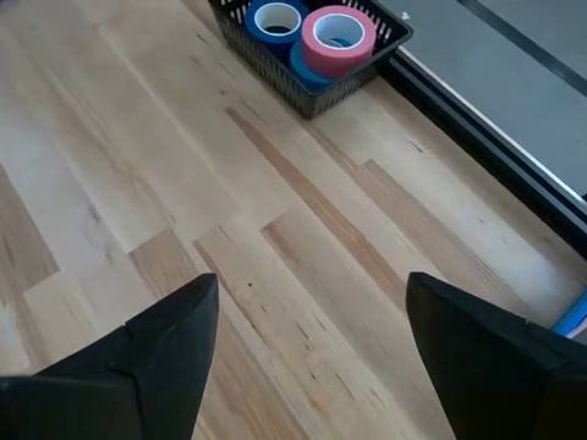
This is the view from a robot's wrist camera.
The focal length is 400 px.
Which is nearer to us in this shot, the spot at pixel (267, 307) or the spot at pixel (509, 381)? Answer: the spot at pixel (509, 381)
In terms of depth, which comes first from the camera: the spot at pixel (434, 121) or the spot at pixel (122, 362)? Answer: the spot at pixel (122, 362)
How much larger is the depth of the spot at pixel (182, 21) than that of the spot at pixel (0, 359)? Answer: 13.6 cm
Does the gap between the lens and the spot at pixel (252, 406) exceed 14 cm? Answer: yes
